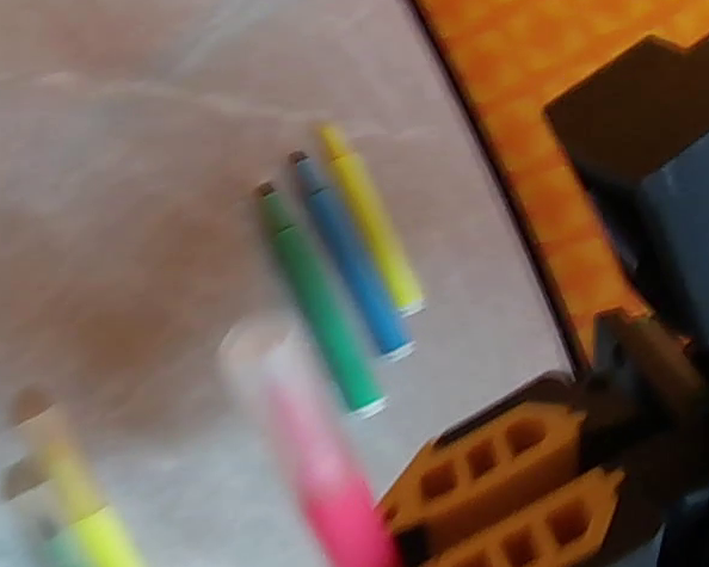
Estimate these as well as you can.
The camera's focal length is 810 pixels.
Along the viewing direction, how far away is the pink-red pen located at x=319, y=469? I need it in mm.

It's about 154 mm away.

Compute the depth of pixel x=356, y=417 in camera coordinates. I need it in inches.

The camera is 15.4 in from pixel x=356, y=417.

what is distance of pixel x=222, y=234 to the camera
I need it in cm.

Close to 35.8 cm.

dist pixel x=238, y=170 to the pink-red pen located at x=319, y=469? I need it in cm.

roughly 25.6 cm

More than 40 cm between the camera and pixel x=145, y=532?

No

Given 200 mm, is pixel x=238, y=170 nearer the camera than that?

No

